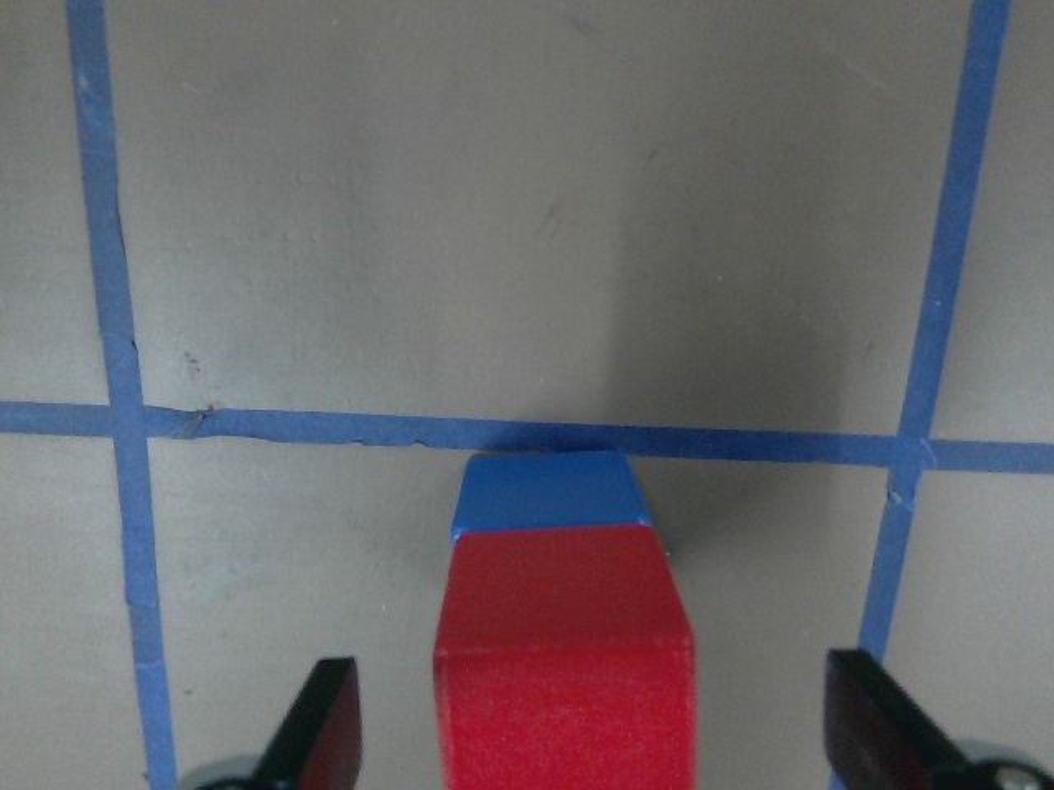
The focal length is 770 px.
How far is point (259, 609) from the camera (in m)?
0.247
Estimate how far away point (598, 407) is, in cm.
22.9
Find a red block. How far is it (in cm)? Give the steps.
Location: (564, 660)
Edges: (433, 658), (692, 658)
Size in pixels = 692 - 433 = 259 px
Actual size ~ 4.8 cm
Depth = focal length * actual size / size in pixels = 770 * 4.8 / 259 = 14.3 cm
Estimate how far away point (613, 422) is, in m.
0.231
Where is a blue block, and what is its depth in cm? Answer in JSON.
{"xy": [547, 491], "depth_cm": 20.6}
